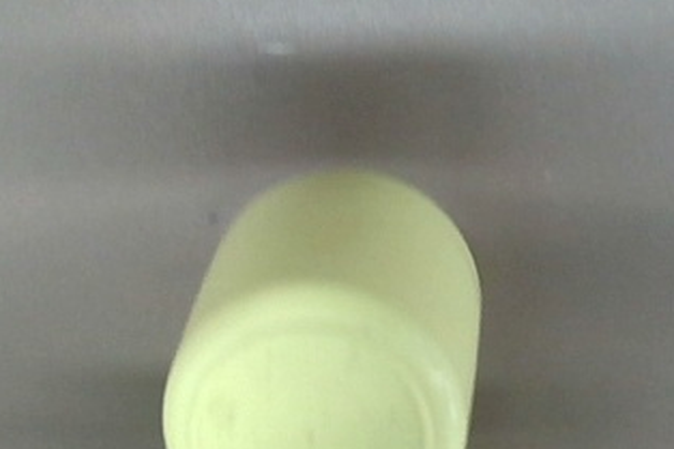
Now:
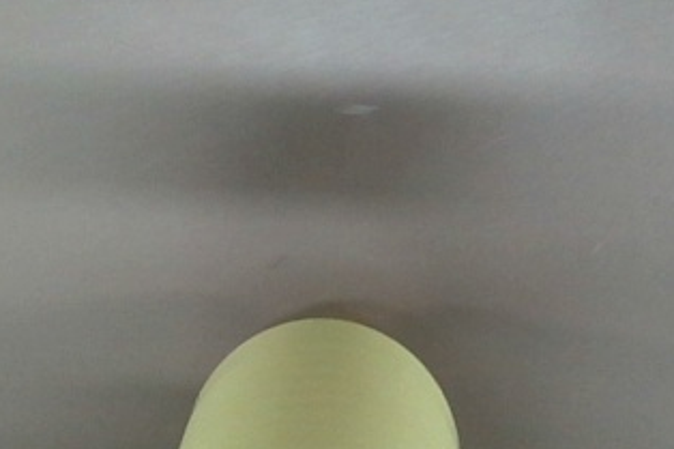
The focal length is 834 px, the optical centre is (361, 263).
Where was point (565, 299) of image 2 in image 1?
[520, 230]
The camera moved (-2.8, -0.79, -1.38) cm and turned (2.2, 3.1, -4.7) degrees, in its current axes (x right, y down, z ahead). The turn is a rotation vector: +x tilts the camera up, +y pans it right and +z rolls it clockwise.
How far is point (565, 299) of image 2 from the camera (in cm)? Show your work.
In image 1: (520, 230)
Lens distortion: small
With the camera's turn undone = (520, 230) rotated by (-2.2, -3.1, 4.7) degrees = (474, 273)
Parallax in x = 474 - 565 = -91 px
Pixels from centre = 474 - 361 = 113 px
Depth = (focal length · move right - pixels from centre · move ahead) / parallax = (834 · (-2.8) - 113 · (-1.38)) / (-91) = (-2335.2 - (-155.94)) / (-91) = -2179.26 / (-91) = 23.9 cm
